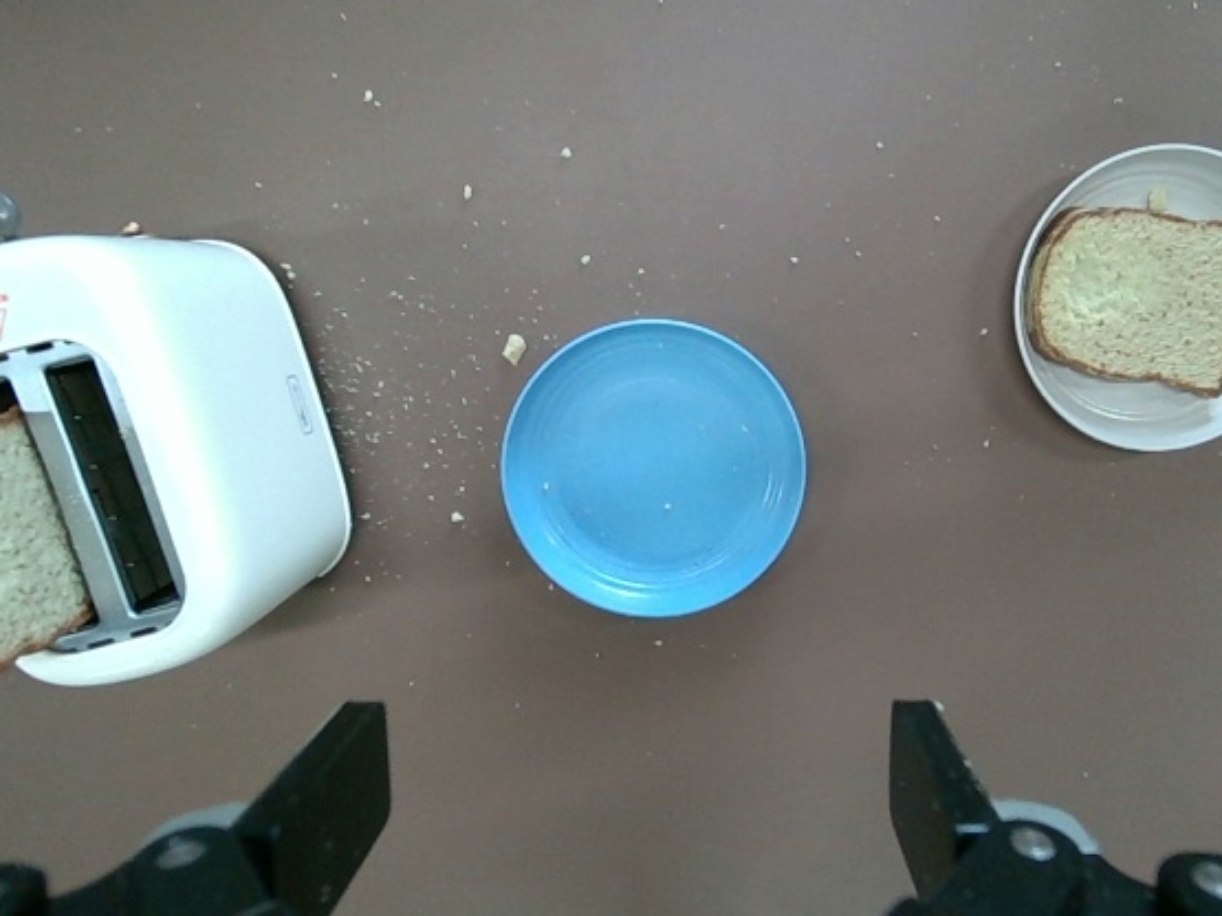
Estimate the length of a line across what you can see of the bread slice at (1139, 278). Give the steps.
Actual size: about 10.9 cm
Endpoints: (1120, 380), (1152, 211)
Size in the image = sqrt((1152 - 1120)^2 + (380 - 211)^2) = 172 px
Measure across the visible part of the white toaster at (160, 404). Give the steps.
Actual size: about 21.6 cm
Endpoints: (139, 238), (193, 660)
Size in the image = sqrt((193 - 139)^2 + (660 - 238)^2) = 425 px
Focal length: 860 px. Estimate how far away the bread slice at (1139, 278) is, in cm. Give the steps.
Distance = focal length * actual size / size in the image = 860 * 10.9 / 172 = 54.5 cm
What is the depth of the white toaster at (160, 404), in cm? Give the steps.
Distance = focal length * actual size / size in the image = 860 * 21.6 / 425 = 43.7 cm
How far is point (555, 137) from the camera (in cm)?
54.9
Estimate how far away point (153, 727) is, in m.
0.594
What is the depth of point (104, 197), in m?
0.547
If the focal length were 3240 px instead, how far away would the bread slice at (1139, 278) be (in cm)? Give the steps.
Distance = focal length * actual size / size in the image = 3240 * 10.9 / 172 = 205.3 cm
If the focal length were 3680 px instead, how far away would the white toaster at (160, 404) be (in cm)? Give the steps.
Distance = focal length * actual size / size in the image = 3680 * 21.6 / 425 = 187.0 cm
